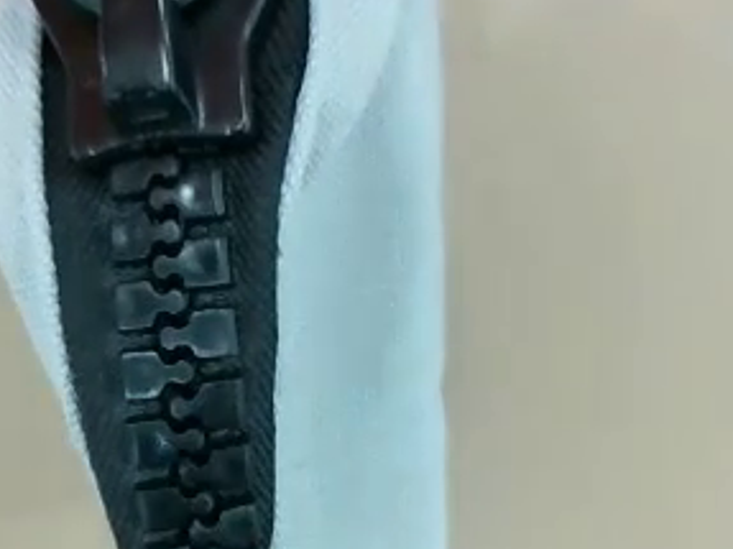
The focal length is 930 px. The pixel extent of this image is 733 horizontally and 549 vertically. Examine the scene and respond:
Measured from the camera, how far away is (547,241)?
298 millimetres

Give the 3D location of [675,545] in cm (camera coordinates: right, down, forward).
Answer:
(12.2, 10.2, 33.7)

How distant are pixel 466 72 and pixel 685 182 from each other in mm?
81

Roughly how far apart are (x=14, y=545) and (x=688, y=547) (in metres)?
0.264

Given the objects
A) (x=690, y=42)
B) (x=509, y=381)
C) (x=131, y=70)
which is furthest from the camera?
(x=509, y=381)

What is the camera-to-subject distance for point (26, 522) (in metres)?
0.327

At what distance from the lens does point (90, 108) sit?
0.094 m

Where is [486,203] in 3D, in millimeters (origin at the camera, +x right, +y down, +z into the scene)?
(38, -23, 293)

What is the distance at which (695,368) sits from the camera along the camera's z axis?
31.4 cm

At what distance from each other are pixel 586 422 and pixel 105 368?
0.250m

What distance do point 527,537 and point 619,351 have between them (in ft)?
0.260

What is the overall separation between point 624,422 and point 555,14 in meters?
0.143

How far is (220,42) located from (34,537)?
0.286 metres

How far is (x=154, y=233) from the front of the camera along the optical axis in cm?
9.5

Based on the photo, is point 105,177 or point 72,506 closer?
point 105,177

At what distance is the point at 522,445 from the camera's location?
1.055ft

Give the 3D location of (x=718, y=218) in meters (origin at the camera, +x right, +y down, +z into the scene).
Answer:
(0.118, -0.020, 0.297)

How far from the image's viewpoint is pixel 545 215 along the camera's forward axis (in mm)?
295

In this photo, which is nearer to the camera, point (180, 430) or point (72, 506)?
point (180, 430)

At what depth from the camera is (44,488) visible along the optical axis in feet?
1.056

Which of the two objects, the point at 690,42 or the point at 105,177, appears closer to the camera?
the point at 105,177

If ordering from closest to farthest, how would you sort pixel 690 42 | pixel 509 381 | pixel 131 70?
1. pixel 131 70
2. pixel 690 42
3. pixel 509 381

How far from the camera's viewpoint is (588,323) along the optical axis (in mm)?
307
